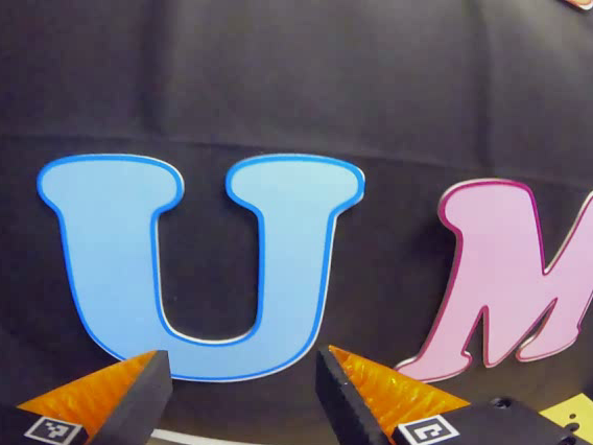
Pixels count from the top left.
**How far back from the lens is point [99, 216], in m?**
0.310 m

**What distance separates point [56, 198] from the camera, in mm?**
301 mm

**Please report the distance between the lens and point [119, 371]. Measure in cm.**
10.7 cm

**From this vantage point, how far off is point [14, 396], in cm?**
35.9 cm

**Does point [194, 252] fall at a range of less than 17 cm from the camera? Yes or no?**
no

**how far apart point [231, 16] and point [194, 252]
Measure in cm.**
29.2 cm

